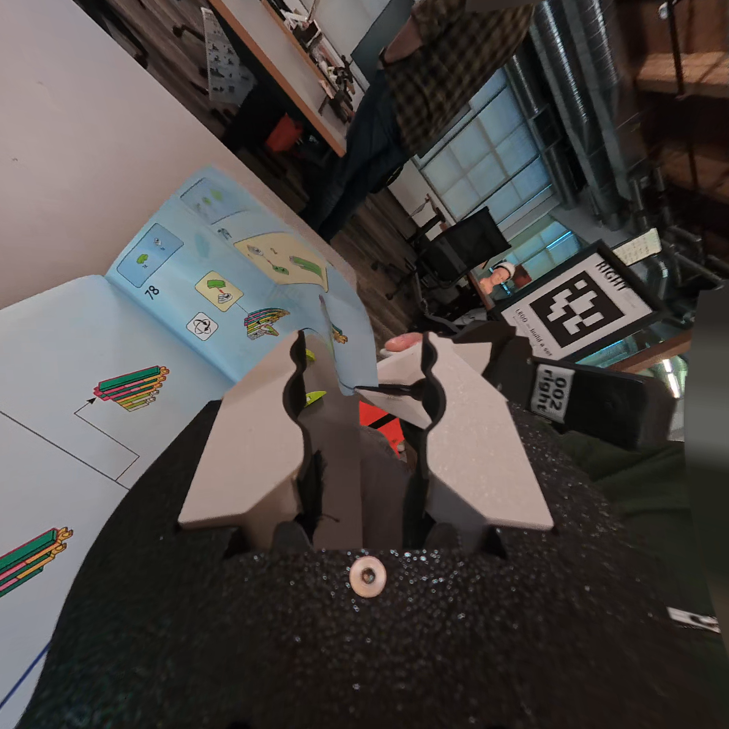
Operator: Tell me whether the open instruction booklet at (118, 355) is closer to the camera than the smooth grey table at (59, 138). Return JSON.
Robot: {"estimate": true}
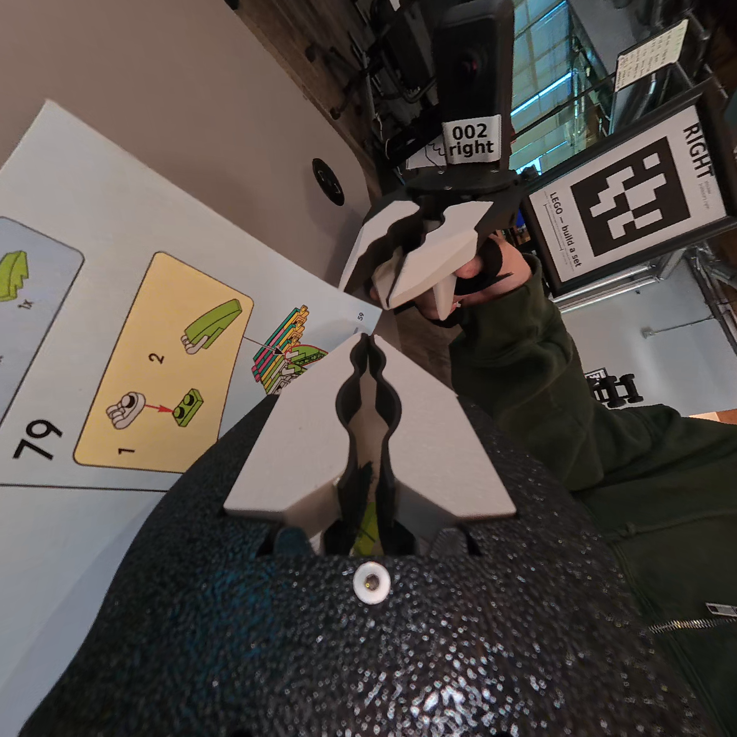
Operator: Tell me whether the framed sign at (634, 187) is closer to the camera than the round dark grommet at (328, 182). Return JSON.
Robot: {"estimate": false}
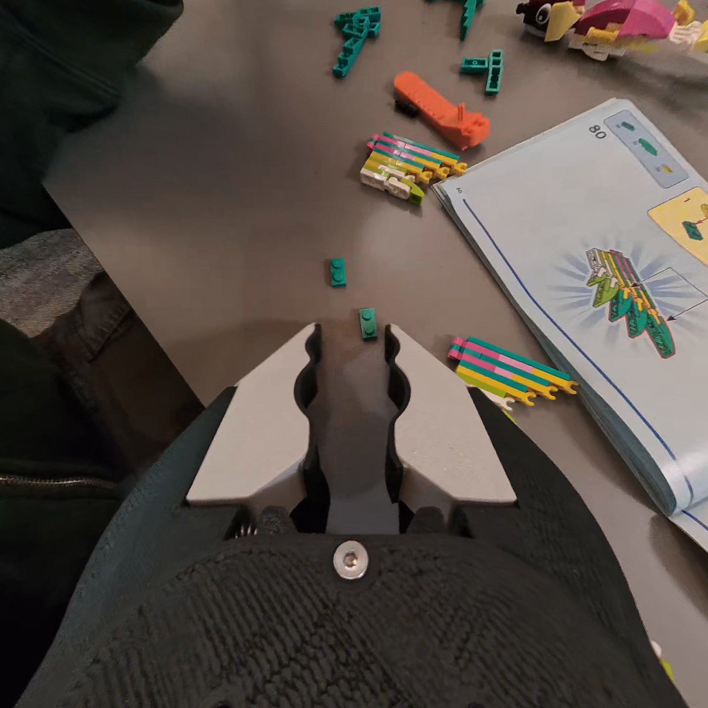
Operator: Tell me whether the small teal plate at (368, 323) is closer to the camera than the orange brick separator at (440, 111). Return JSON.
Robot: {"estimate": true}
